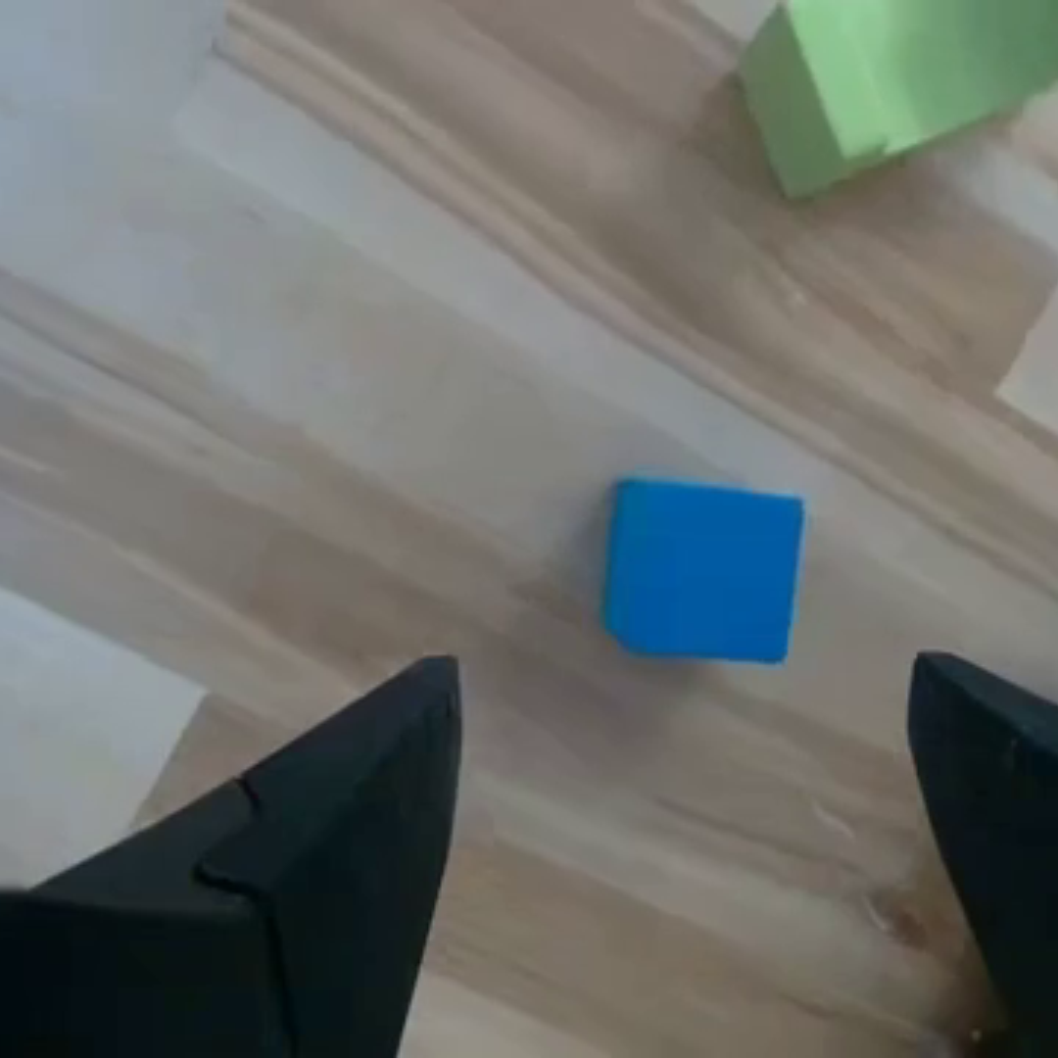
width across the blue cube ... 4 cm
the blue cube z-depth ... 17 cm
